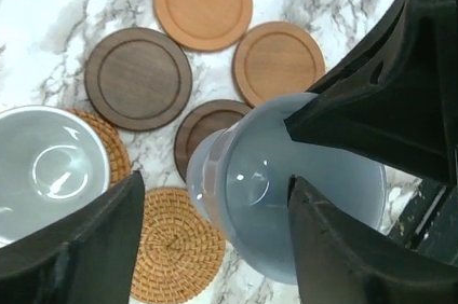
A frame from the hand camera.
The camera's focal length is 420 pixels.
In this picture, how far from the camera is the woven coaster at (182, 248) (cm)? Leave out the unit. 35.9
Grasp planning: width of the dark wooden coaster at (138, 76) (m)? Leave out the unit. 0.088
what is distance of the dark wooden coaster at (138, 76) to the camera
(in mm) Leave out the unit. 360
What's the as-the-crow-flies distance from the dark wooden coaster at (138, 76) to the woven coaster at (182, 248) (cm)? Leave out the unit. 15.1
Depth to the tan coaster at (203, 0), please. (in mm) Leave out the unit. 378
